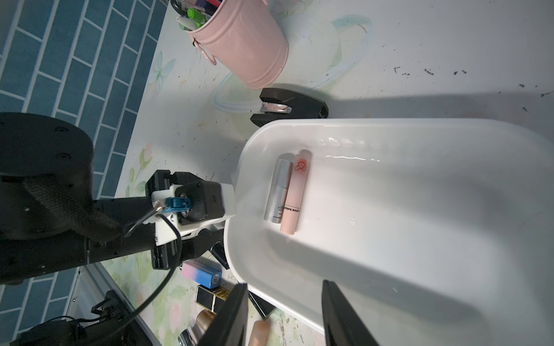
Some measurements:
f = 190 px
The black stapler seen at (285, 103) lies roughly 0.21 meters from the fingertips.
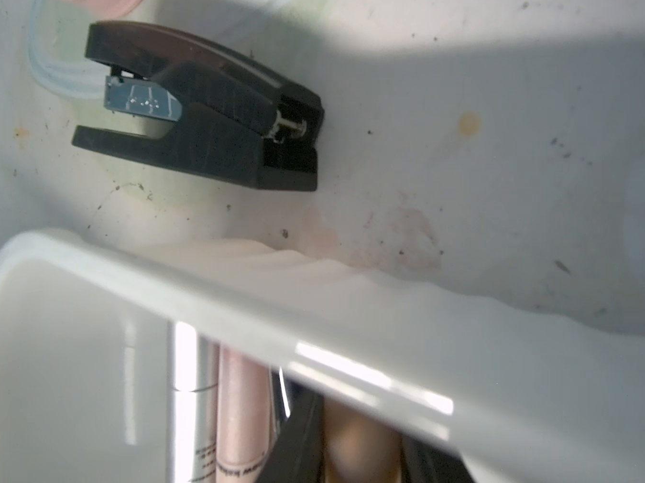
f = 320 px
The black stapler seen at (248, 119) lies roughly 0.08 meters from the fingertips.
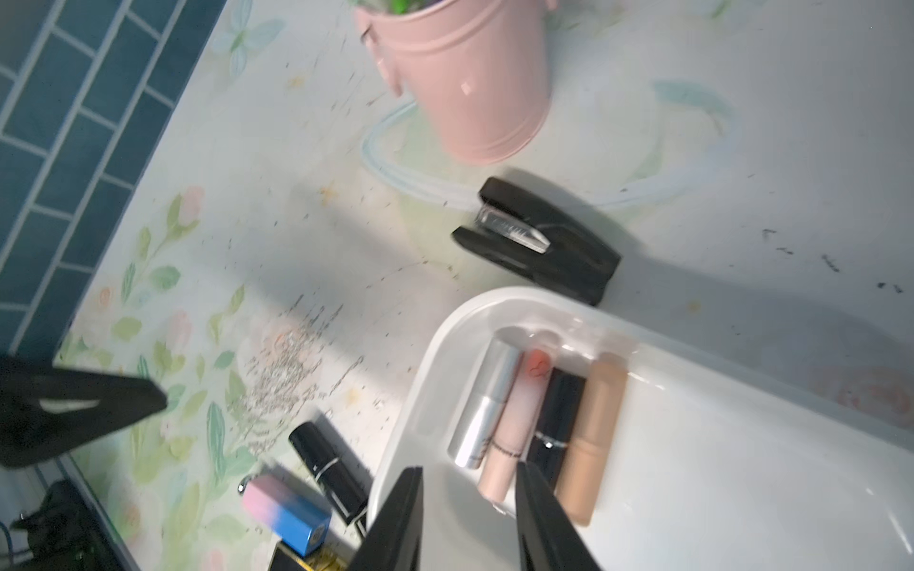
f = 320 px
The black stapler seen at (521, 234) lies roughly 0.15 meters from the fingertips.
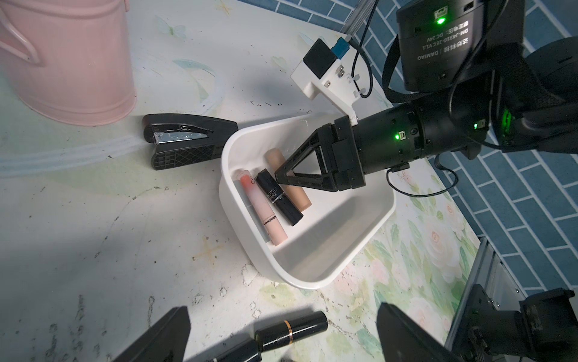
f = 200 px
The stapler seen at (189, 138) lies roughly 0.19 meters from the fingertips.
